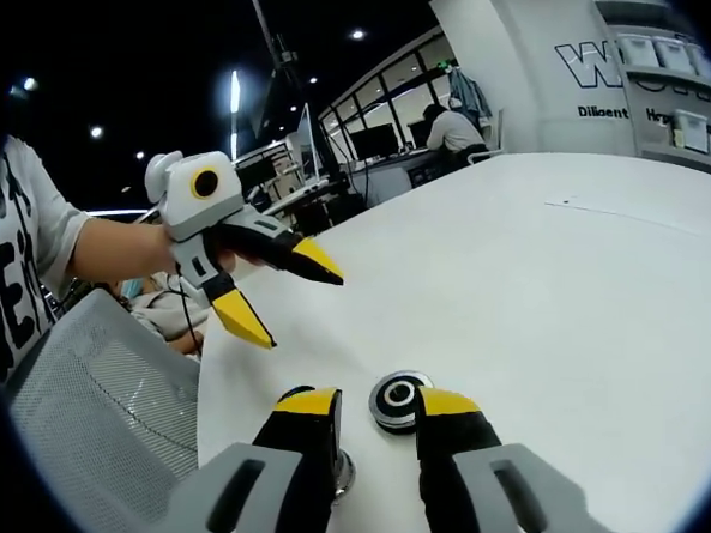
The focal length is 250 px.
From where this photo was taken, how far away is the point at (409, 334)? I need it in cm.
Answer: Depth: 20.8 centimeters.
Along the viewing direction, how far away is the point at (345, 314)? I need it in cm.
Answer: It's roughly 27.3 centimeters from the lens.
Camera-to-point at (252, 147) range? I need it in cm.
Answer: Around 443.1 centimeters.
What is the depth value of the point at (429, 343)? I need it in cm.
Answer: About 18.9 centimeters from the camera.
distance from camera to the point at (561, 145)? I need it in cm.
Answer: Depth: 75.4 centimeters.
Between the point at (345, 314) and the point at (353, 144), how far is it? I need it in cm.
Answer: Estimated: 244.4 centimeters.
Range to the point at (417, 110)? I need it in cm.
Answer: 318.8 centimeters or so.
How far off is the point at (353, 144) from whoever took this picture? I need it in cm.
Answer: The camera is 235.3 centimeters from the point at (353, 144).
